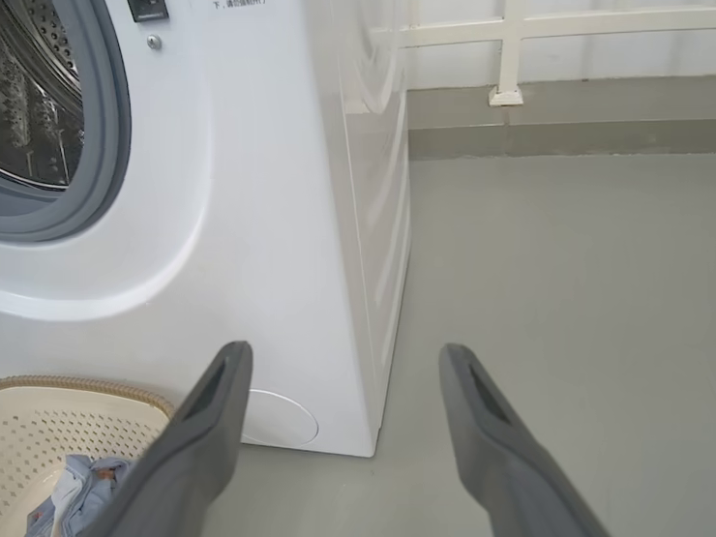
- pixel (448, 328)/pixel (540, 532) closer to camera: Pixel (540, 532)
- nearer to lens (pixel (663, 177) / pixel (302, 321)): Pixel (302, 321)
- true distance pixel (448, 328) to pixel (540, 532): 61 cm
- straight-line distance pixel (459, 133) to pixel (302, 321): 76 cm
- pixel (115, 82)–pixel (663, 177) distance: 93 cm
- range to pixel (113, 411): 48 cm
